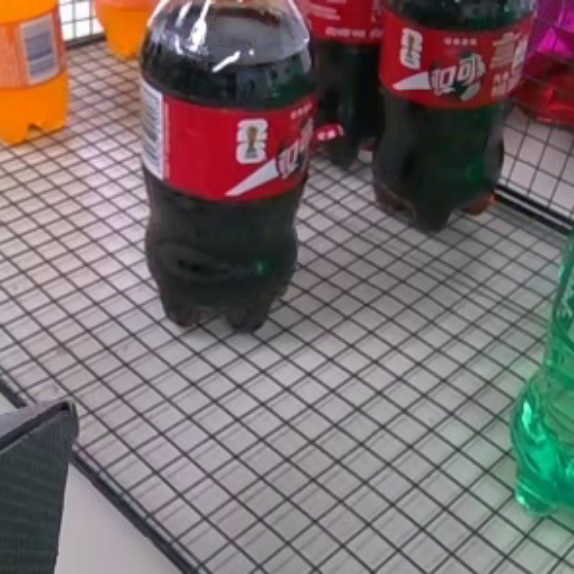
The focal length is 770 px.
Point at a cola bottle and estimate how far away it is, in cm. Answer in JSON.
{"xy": [462, 0], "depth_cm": 30.0}
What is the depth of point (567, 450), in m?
0.239
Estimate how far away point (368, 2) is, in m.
0.344
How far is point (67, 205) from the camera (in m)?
0.387
